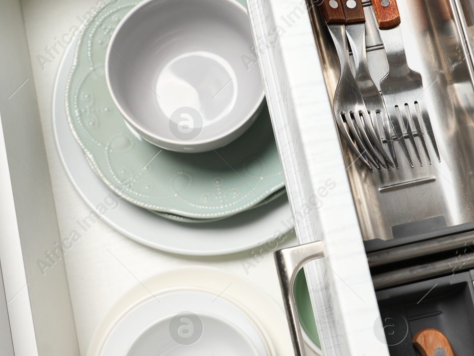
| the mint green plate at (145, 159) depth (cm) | 53.7 |
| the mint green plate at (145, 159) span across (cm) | 19.9 |
